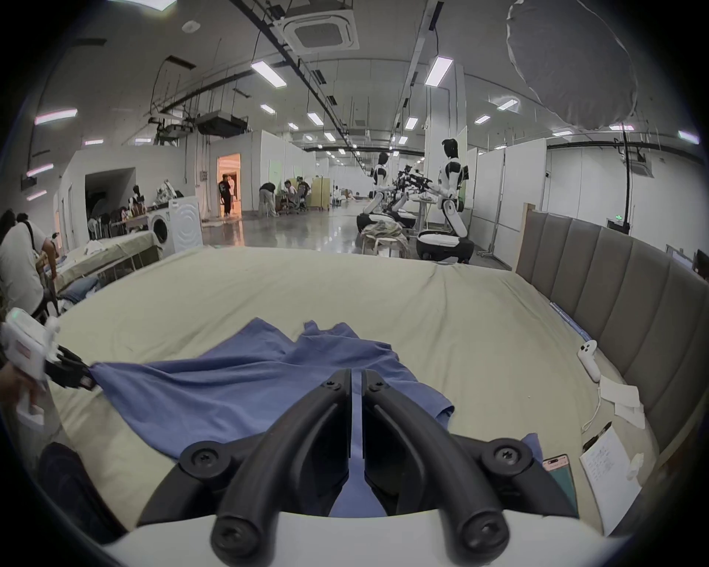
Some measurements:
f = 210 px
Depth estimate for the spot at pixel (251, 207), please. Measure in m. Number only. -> 6.56
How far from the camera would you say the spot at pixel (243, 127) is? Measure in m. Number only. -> 5.27
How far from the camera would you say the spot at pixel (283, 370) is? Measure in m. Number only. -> 0.33
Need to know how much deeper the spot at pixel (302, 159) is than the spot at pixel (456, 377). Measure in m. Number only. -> 6.63
